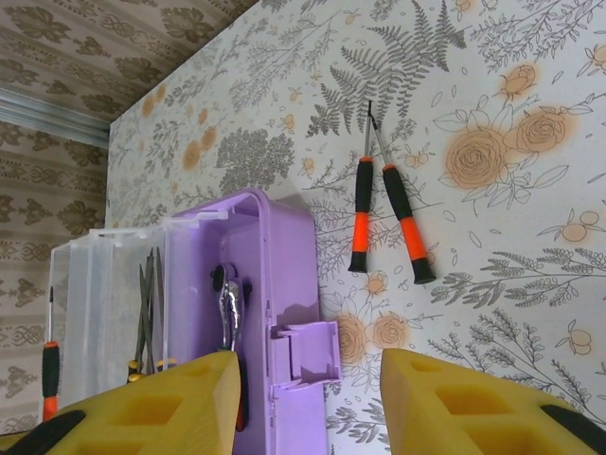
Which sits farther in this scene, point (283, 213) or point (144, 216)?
point (144, 216)

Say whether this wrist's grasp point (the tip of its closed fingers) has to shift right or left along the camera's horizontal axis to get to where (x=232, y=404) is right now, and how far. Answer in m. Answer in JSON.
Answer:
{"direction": "left", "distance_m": 0.018}

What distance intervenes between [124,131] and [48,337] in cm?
38.5

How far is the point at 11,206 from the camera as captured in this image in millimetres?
628

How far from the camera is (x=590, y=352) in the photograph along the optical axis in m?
0.204

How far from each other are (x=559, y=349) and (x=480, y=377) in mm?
185

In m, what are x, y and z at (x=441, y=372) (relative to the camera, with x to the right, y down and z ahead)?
(0.028, 0.030, 0.076)

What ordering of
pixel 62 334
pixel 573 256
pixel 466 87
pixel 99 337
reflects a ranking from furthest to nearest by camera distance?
pixel 62 334 > pixel 99 337 > pixel 466 87 > pixel 573 256

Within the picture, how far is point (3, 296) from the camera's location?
1.961ft

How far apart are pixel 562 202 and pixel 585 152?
32 millimetres

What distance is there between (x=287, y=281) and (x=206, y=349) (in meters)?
0.154

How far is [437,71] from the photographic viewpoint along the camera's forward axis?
0.930 ft

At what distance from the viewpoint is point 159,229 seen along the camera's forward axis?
361 mm

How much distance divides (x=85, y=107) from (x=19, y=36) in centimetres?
18.3

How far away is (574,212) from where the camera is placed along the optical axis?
0.710 feet

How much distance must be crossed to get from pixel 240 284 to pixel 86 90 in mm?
514

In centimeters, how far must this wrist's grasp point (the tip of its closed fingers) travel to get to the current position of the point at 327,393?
24.4

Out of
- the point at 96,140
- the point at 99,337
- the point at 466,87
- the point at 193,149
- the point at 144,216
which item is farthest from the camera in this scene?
the point at 96,140

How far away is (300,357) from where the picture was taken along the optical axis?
275 mm

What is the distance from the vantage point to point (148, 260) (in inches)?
14.93

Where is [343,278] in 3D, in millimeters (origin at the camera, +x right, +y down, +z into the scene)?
(32, 44, 317)

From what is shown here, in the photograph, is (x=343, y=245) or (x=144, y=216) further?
(x=144, y=216)

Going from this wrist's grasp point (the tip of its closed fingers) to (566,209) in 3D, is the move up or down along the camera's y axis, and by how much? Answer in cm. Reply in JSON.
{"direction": "up", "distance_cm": 4.6}

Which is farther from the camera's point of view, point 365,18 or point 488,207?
point 365,18

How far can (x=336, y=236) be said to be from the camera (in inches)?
12.86

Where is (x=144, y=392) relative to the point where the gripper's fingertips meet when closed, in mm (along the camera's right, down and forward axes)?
(-32, -4, -23)

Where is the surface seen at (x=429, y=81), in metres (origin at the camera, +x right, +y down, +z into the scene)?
(0.097, -0.113, 0.287)
